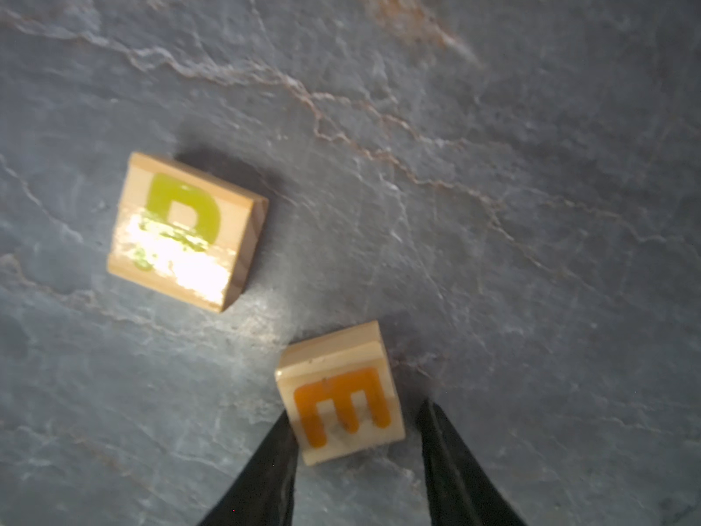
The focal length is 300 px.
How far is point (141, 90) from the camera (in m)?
0.079
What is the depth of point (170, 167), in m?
0.070
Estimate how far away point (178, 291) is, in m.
0.074
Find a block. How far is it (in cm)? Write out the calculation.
Location: (335, 384)
Opposite edges: (286, 409), (392, 379)
Size in the image = sqrt((392 - 286)^2 + (409 - 379)^2) = 110 px
Real size: about 3.0 cm
Distance = focal length * real size / size in the image = 300 * 3.0 / 110 = 8.2 cm
